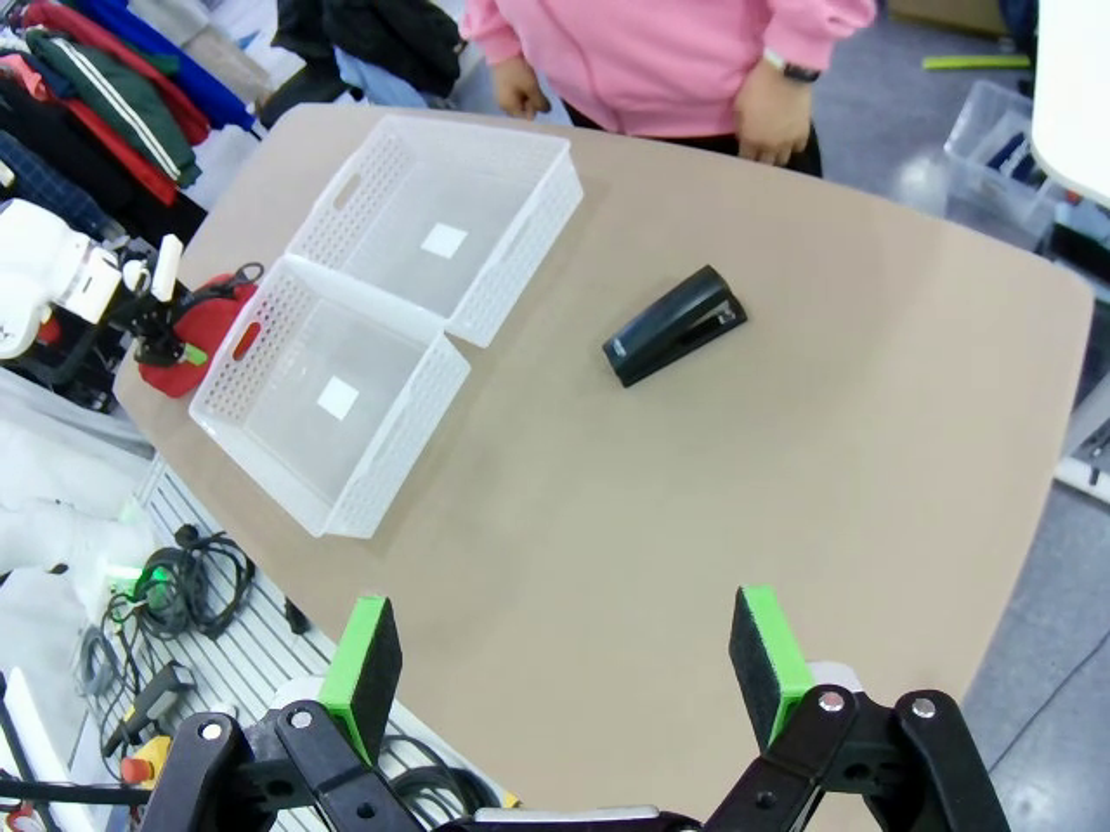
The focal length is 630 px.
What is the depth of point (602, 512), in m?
0.498
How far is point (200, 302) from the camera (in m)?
0.685
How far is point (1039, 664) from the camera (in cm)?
101.0
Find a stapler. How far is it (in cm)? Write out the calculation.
Position in the image: (677, 323)
Endpoints: (610, 362), (730, 290)
Apparent size = √((730 − 610)² + (362 − 290)²) = 140 px
Actual size ≈ 11.1 cm
Distance = focal length × actual size / apparent size = 630 × 11.1 / 140 = 50.0 cm
